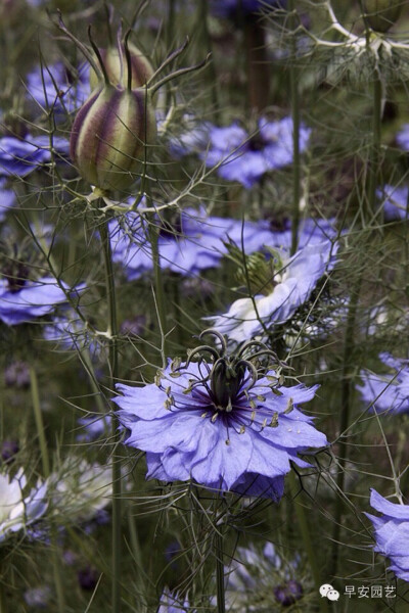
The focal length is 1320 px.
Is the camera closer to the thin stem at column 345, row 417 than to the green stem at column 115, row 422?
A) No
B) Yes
A)
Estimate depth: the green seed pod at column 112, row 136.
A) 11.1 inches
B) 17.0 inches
A)
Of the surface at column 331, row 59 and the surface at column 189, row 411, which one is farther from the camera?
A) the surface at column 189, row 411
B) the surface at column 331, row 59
B)
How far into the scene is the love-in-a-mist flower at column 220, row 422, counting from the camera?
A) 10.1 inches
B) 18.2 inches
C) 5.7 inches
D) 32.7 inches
A)
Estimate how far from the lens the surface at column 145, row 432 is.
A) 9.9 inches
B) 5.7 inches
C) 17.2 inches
A)
